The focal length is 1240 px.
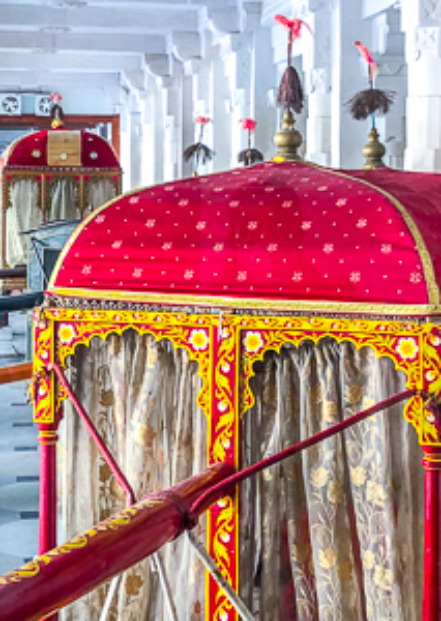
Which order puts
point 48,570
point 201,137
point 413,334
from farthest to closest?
point 201,137 > point 413,334 > point 48,570

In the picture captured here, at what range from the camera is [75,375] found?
3.04 meters

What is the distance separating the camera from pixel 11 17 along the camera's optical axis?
42.6 ft

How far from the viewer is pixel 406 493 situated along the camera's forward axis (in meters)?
2.85

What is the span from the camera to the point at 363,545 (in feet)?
9.29

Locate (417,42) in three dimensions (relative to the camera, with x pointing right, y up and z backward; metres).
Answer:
(1.02, 1.40, -6.54)

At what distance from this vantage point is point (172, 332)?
2814mm

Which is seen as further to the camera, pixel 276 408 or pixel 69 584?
pixel 276 408

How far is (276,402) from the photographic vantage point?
2873mm

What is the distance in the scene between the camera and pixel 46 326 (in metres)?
2.93

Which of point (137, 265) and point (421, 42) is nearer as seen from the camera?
point (137, 265)

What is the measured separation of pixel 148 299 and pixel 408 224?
61 cm

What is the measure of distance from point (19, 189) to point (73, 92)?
10.1 metres

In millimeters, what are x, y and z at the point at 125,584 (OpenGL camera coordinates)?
(-235, -677, -3030)

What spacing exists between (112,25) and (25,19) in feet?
3.15

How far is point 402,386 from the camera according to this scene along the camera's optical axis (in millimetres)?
2825

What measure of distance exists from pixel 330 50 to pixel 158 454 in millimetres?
5814

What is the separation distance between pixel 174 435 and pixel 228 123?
9.60m

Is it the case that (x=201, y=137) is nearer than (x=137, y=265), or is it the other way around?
(x=137, y=265)

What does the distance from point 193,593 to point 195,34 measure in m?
11.0

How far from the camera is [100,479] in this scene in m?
3.08

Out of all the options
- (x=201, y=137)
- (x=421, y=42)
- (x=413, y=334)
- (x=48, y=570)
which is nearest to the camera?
(x=48, y=570)

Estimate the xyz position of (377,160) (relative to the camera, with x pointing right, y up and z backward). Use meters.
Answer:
(0.50, 0.48, -3.98)
